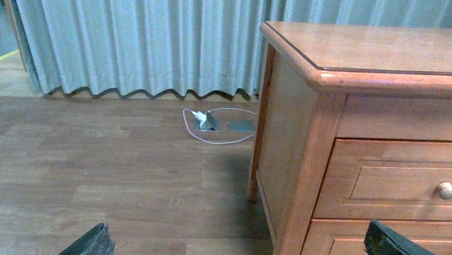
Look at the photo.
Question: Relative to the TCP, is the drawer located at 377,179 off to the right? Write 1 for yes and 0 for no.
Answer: 1

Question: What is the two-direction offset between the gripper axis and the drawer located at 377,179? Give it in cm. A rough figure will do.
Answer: 26 cm to the right / 17 cm down.

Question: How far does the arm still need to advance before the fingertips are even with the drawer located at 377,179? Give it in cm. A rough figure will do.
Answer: Approximately 32 cm.

